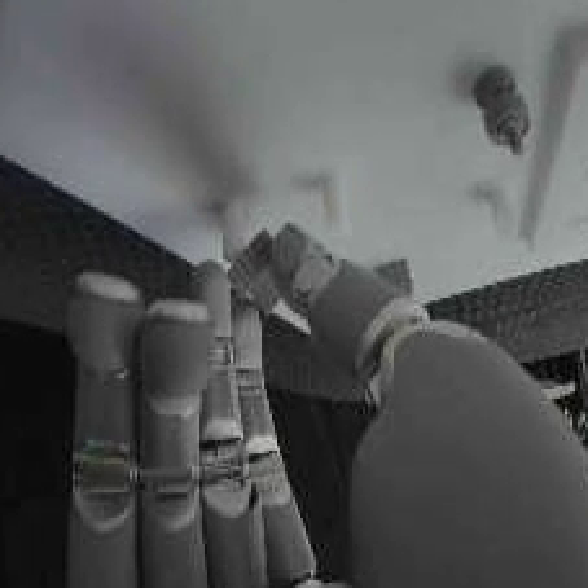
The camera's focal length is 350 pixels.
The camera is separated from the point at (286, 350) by 0.32 metres.
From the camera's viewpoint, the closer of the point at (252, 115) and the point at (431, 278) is the point at (252, 115).
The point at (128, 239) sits 0.15 metres from the camera.
